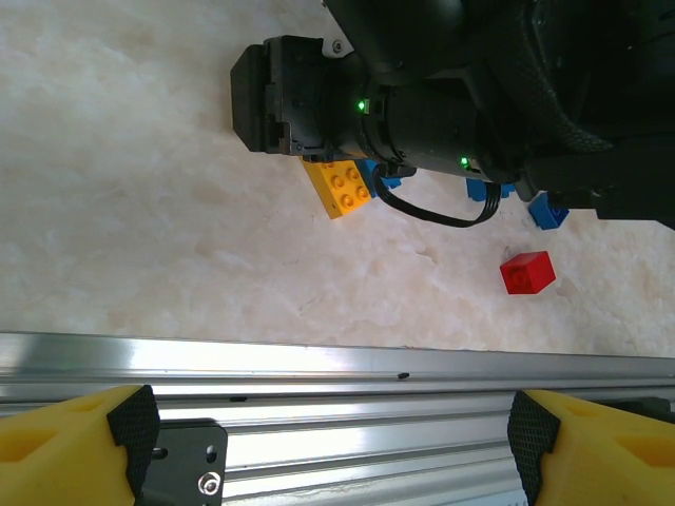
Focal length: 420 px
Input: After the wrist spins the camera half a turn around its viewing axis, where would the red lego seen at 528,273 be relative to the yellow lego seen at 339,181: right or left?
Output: left
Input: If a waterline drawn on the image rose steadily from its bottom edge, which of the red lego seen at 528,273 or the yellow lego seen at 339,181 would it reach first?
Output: the red lego
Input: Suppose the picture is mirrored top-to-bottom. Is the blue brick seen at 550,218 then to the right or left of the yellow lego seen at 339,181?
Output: right
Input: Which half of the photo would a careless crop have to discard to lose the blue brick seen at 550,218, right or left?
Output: right
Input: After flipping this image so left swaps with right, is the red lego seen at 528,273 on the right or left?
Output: left
